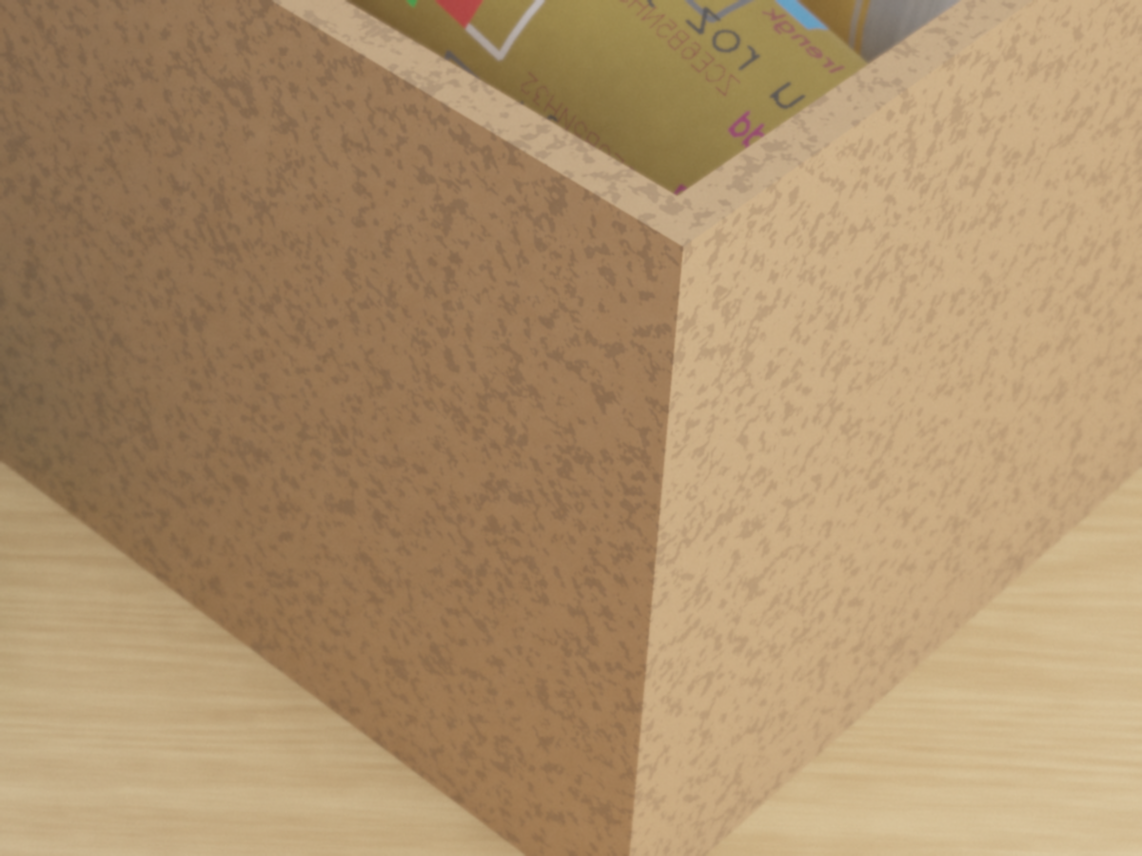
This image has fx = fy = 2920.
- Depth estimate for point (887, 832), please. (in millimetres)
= 577
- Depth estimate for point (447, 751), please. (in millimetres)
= 570
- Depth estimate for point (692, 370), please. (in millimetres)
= 463
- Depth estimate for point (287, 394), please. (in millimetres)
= 543
